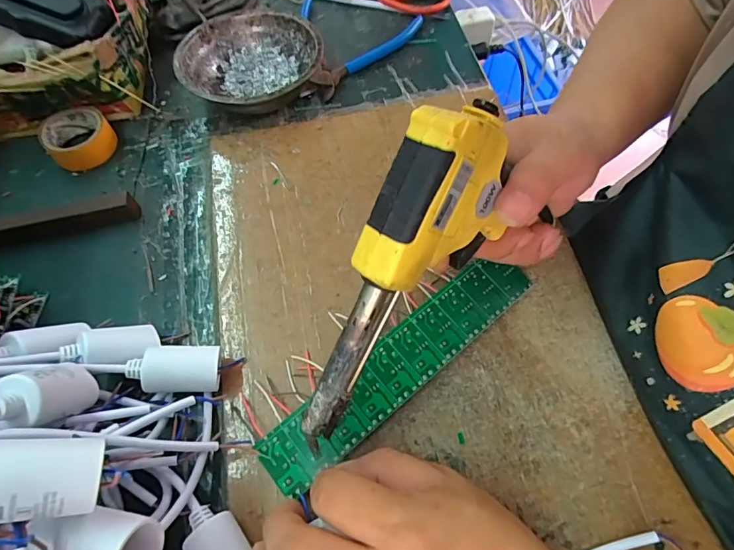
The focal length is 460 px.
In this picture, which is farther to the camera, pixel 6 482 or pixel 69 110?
pixel 69 110

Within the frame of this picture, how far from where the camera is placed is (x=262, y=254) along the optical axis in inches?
13.55

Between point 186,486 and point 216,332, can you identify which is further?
point 216,332

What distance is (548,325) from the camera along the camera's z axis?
1.004 ft

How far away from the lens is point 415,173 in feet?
0.63

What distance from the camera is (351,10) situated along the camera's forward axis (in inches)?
19.27

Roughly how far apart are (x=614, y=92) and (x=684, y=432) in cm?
21.1

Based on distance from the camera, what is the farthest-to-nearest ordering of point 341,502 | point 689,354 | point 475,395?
1. point 475,395
2. point 689,354
3. point 341,502

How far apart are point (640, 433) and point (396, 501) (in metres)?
0.17

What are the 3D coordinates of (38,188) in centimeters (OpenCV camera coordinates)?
(-27.9, -7.4, 39.1)

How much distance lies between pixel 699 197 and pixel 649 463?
154 millimetres

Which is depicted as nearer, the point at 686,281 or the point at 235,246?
the point at 686,281

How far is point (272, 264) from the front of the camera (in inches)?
13.37

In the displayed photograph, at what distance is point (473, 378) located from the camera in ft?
0.96

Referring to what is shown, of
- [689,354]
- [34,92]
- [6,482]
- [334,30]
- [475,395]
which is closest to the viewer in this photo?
[6,482]

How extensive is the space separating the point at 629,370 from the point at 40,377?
31.8 cm

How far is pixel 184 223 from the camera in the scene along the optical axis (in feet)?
1.21

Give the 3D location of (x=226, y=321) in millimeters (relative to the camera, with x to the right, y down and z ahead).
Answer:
(-98, 33, 320)

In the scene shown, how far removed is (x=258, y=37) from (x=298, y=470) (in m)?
0.40

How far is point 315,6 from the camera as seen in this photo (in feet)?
1.63

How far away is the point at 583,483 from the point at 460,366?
9.4cm

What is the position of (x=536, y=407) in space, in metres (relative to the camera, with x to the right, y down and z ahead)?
(0.105, 0.082, 0.282)

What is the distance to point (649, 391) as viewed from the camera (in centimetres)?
25.5
